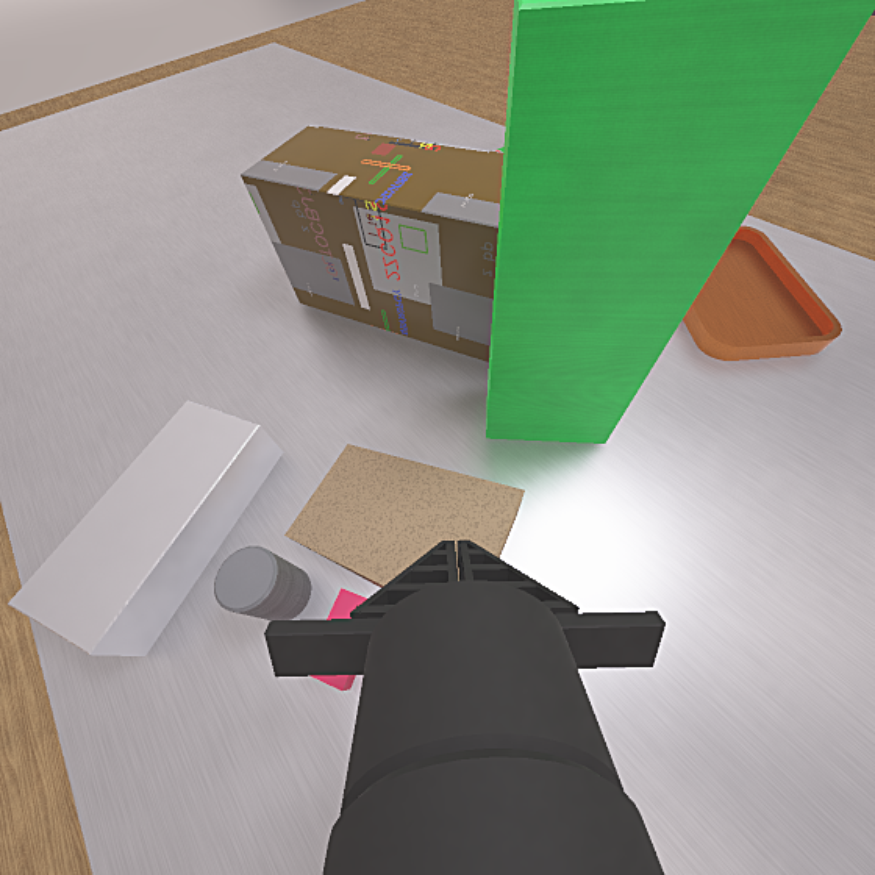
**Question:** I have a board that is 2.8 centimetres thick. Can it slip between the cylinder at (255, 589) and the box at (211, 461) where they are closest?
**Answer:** Yes.

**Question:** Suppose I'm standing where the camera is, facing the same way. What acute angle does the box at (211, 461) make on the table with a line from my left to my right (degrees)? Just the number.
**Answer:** 68

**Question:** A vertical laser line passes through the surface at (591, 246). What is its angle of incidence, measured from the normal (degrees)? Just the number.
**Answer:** 90

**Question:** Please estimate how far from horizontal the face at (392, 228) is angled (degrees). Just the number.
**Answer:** 90

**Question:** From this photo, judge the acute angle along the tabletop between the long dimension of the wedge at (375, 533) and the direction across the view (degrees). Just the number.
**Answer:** 26

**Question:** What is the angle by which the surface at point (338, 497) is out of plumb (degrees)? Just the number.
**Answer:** 72

